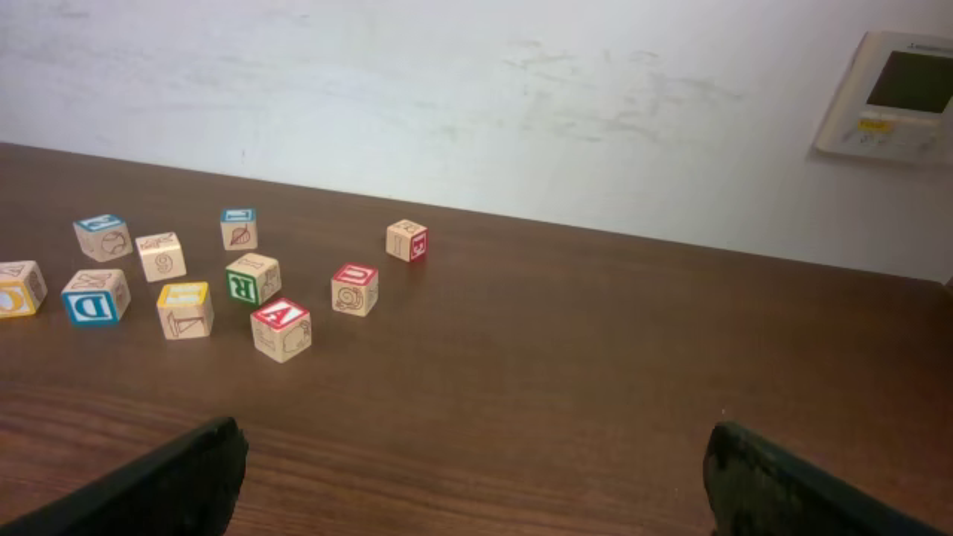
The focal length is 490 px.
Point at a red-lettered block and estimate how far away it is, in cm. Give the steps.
Location: (355, 289)
Edge pixels: (354, 264), (354, 314)
Apparent span = 314 - 264 = 50 px
Real span ≈ 4.3 cm
Depth = focal length * real span / apparent span = 490 * 4.3 / 50 = 42.1 cm
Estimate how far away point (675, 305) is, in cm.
49.0
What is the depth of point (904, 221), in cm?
59.0
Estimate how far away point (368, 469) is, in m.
0.280
